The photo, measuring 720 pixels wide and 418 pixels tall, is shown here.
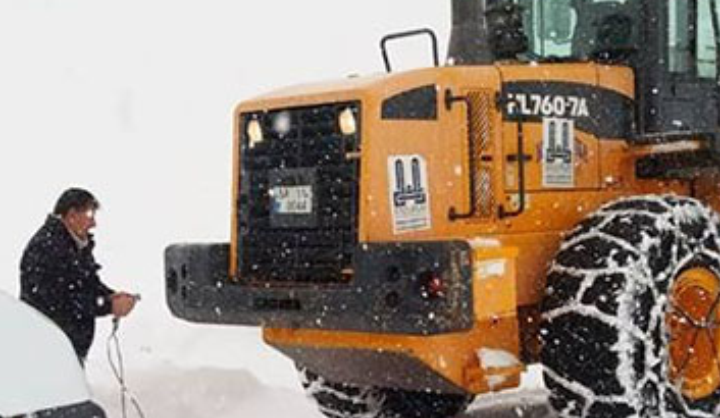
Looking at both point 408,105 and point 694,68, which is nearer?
point 408,105

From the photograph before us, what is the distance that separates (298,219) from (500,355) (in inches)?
46.9

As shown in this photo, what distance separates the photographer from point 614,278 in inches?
237

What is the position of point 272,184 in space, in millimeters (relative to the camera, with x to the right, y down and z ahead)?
(-440, -121, 6529)

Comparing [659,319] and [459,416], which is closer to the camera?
[659,319]

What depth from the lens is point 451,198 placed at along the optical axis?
629 cm

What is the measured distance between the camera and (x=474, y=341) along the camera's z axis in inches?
245

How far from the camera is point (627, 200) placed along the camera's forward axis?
6492 mm

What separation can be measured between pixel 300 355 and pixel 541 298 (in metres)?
1.26

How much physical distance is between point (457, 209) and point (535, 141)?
23.7 inches

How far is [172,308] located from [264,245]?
2.36 ft

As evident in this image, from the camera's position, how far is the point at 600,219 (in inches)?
250

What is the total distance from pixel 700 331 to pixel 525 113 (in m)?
1.43

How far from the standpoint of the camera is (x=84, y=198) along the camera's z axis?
23.3 ft

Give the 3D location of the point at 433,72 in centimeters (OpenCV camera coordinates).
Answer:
(35, -65, 629)

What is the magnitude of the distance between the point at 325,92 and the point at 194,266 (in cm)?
118

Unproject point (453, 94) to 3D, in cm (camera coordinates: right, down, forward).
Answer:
(45, -55, 632)

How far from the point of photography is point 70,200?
276 inches

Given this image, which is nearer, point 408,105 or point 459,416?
point 408,105

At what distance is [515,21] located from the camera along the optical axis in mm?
7495

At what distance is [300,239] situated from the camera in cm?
639
